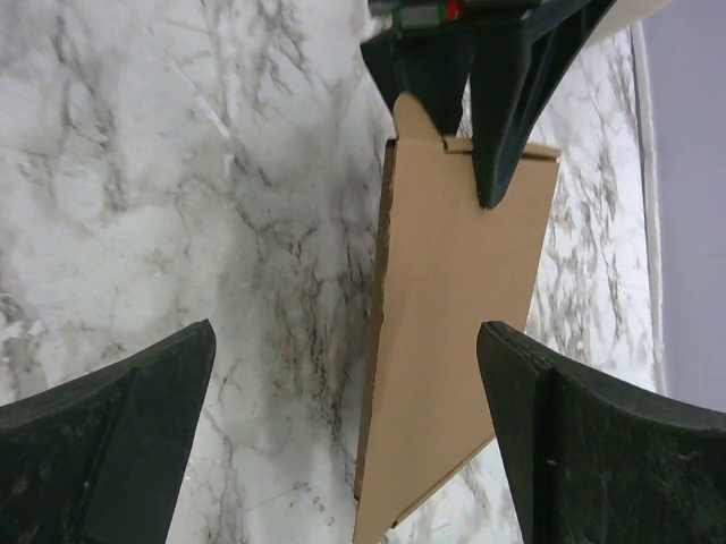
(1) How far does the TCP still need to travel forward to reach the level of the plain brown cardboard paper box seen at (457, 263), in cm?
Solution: About 5.8cm along the axis.
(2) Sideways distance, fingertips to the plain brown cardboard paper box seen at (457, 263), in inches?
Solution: Looks like 2.0in right.
